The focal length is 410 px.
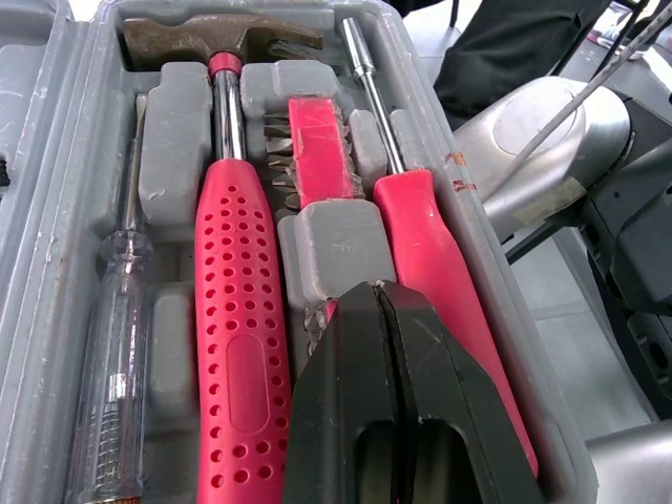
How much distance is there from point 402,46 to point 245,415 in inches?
5.55

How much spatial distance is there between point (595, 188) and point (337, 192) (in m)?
0.197

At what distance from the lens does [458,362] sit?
6.7cm

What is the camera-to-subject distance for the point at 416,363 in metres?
0.065

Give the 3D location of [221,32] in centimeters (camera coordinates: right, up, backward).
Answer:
(-4.4, 8.3, -15.1)

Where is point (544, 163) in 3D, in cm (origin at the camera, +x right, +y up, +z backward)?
(12.2, 5.5, -24.7)

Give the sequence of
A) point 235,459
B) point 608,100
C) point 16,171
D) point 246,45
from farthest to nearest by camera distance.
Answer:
point 608,100, point 246,45, point 16,171, point 235,459

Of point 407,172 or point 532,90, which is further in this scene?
point 532,90

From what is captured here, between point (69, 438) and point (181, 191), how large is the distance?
0.212 feet

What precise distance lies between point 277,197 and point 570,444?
0.319ft

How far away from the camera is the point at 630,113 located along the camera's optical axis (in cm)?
23.8

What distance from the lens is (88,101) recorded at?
0.404 feet

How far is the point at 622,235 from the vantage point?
21.7cm

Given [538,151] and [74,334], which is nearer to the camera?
[74,334]

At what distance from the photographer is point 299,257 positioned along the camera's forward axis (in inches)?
4.27

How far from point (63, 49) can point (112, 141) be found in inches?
1.60

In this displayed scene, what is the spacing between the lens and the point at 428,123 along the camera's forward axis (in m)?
0.137

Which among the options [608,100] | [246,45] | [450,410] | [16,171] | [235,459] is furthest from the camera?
[608,100]

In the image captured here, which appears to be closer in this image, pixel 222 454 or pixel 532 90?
pixel 222 454

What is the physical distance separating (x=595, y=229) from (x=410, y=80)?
0.161m

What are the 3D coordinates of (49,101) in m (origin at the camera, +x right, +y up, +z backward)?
(-0.085, 0.045, -0.119)

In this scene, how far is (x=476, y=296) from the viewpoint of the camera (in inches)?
4.16

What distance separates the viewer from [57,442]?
0.266 ft
